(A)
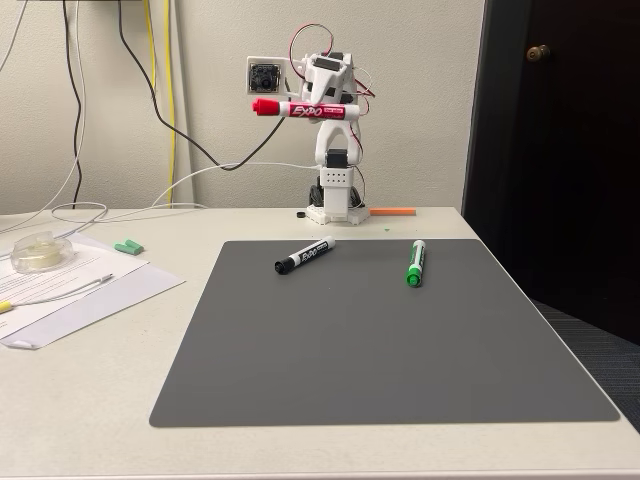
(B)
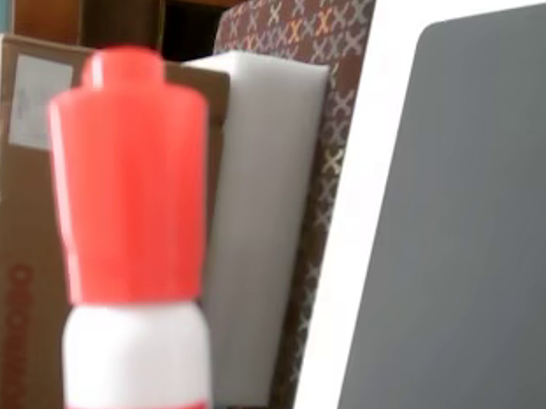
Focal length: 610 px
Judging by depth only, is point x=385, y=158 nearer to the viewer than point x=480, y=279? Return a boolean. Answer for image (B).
False

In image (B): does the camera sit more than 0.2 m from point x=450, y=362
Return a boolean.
True

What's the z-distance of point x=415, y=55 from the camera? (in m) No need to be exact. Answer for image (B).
0.39

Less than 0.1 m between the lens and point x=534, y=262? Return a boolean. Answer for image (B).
False

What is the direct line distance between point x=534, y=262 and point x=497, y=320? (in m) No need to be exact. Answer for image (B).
0.03

